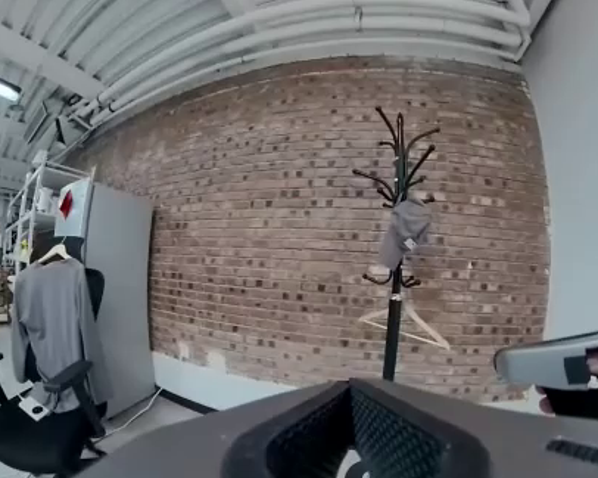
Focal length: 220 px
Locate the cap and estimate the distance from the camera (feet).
[405, 235], 2.2 feet

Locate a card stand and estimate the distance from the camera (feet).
Not in the image

